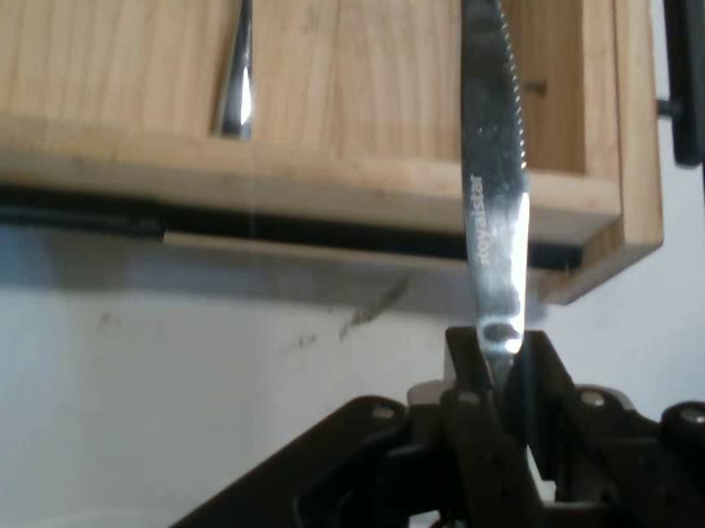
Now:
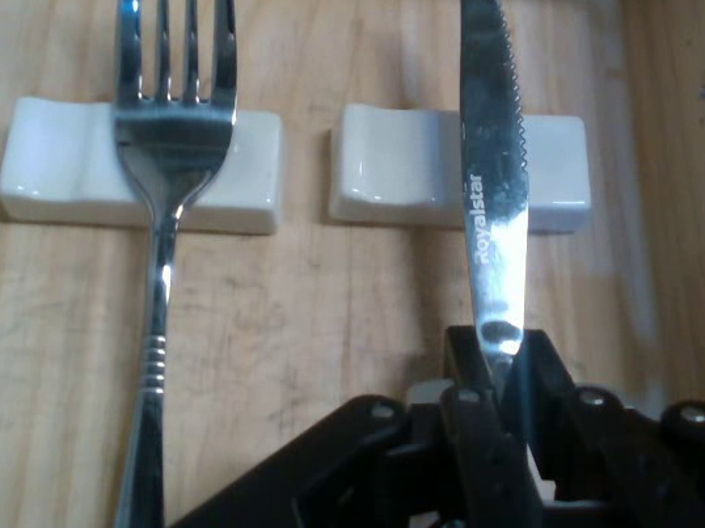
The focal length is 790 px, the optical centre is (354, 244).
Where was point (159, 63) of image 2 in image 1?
out of view
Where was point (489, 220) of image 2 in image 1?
moved
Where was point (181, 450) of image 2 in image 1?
[256, 35]
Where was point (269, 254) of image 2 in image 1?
out of view
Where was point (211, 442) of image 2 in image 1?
[271, 33]
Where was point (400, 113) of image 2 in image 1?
out of view
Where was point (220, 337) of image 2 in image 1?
out of view
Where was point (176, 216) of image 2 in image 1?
out of view
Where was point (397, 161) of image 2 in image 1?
out of view
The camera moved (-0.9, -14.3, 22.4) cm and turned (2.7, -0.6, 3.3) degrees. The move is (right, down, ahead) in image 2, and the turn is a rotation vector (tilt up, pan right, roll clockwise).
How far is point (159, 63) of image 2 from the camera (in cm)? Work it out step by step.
Match in image 1: out of view, so can't triangulate
Depth ≈ 22.2 cm
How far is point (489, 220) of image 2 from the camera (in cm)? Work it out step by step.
Match in image 1: it moved, so can't triangulate
Depth ≈ 18.2 cm
